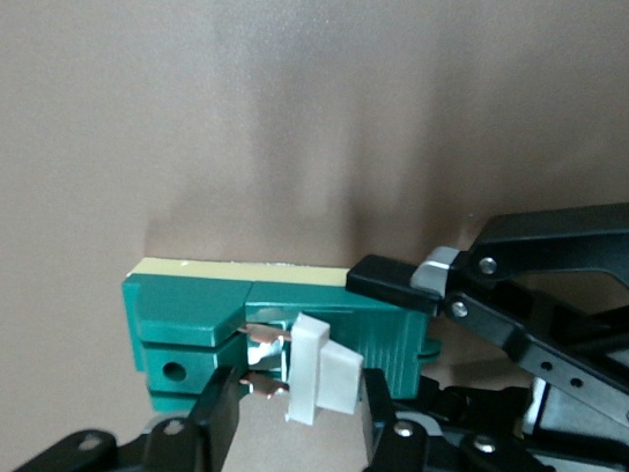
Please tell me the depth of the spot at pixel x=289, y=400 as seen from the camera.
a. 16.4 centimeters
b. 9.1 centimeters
a. 16.4 centimeters
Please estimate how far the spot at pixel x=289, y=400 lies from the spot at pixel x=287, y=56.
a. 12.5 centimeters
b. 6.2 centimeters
a. 12.5 centimeters
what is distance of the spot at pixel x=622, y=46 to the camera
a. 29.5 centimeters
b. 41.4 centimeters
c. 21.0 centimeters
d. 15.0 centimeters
d. 15.0 centimeters
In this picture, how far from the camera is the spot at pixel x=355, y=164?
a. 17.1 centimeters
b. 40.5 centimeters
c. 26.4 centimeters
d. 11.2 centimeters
a. 17.1 centimeters
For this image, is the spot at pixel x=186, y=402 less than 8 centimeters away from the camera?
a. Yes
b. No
b. No
